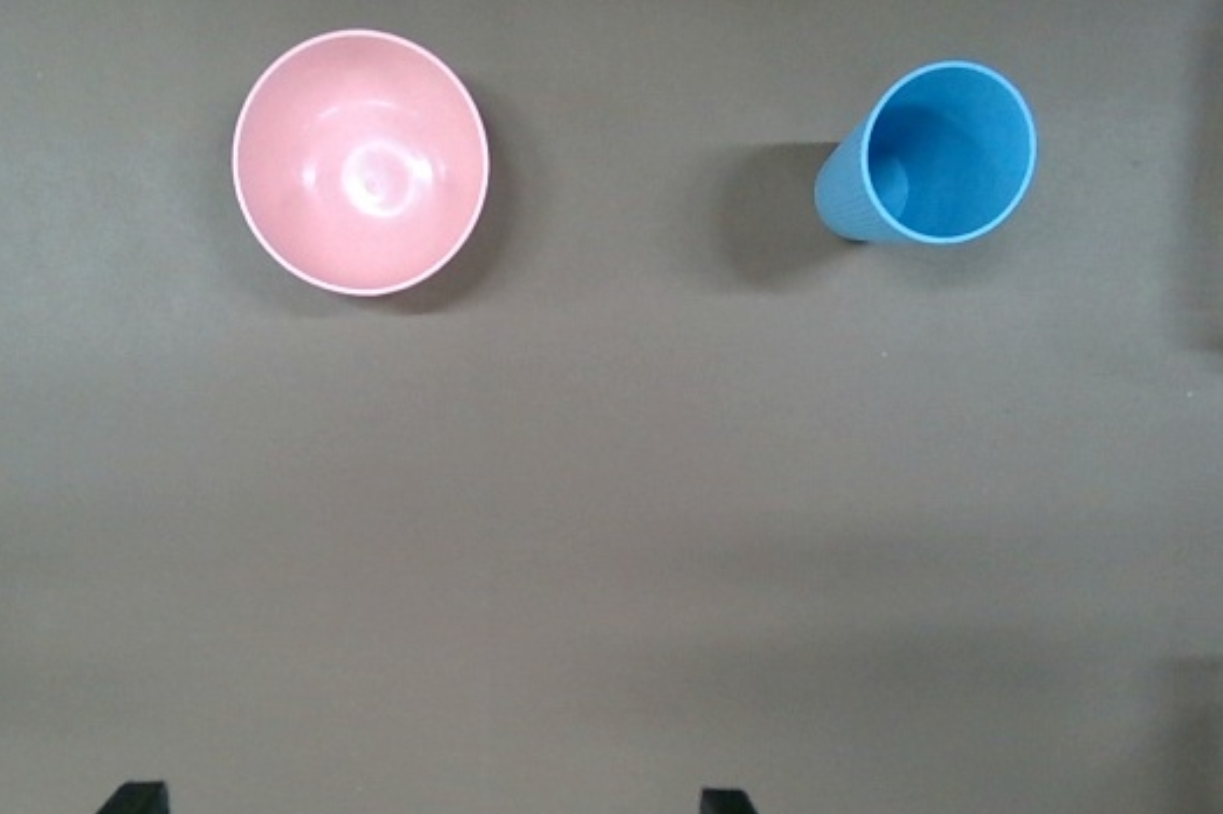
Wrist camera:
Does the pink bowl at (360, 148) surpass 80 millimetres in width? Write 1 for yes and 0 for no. 1
